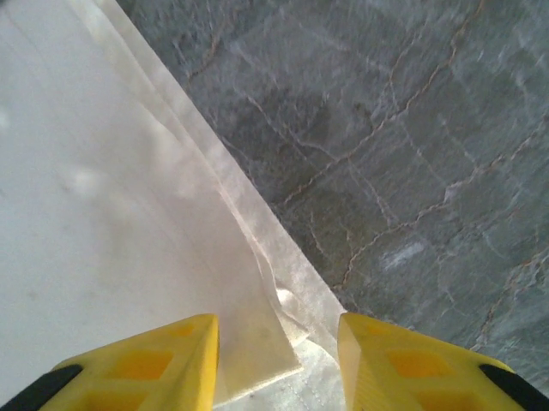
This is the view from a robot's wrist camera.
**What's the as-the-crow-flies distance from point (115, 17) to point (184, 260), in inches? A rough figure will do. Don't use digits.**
three inches

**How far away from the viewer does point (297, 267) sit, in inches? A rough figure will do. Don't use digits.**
four inches

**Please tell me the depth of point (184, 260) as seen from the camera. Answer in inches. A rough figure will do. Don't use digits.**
four inches

